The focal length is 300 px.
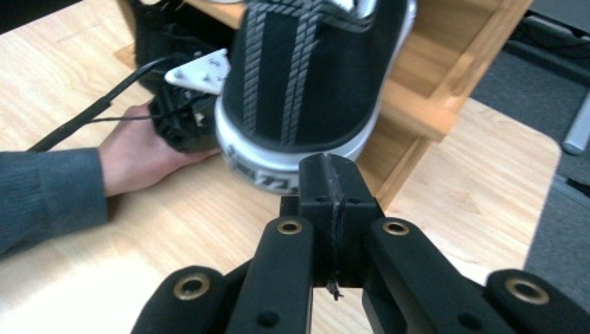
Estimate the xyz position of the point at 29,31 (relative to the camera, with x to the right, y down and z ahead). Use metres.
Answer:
(-0.439, -0.224, 0.500)

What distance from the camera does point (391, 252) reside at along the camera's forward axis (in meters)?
0.065

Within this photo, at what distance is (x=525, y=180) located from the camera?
39.7 centimetres

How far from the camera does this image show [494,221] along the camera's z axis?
36.2 cm

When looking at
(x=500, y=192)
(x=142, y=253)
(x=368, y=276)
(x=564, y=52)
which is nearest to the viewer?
(x=368, y=276)

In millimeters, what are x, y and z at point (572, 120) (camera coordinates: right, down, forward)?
(1230, -204, 1329)

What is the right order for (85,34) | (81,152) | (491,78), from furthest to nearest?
(491,78)
(85,34)
(81,152)

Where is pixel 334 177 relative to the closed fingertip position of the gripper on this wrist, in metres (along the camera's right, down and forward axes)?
(0.004, -0.003, -0.019)

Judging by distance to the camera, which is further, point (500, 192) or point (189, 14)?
point (500, 192)

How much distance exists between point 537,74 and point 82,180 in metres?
1.931

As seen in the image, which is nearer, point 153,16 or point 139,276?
point 139,276

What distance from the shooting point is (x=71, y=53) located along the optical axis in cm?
47.7

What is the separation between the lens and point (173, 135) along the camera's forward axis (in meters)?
0.288

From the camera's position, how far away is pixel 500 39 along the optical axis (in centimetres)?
23.3

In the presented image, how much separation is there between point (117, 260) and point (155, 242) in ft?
0.129

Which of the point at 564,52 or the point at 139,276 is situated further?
the point at 564,52

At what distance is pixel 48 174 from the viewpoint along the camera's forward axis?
0.878ft

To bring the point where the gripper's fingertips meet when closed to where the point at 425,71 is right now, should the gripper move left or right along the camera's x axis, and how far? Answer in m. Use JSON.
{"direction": "right", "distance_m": 0.084}

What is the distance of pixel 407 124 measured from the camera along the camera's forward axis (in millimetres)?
193

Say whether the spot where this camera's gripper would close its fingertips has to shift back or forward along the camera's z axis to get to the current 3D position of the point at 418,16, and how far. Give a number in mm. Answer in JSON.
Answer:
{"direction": "forward", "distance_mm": 141}

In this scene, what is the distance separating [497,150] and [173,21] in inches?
17.81

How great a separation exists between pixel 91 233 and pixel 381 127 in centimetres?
37.8

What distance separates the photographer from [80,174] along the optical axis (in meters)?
0.280

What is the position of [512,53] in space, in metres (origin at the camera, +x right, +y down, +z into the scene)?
(1.152, -0.596, 1.584)

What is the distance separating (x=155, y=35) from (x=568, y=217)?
137.1 centimetres

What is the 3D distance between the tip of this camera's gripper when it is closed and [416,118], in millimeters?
105

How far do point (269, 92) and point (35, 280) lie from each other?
1.113 feet
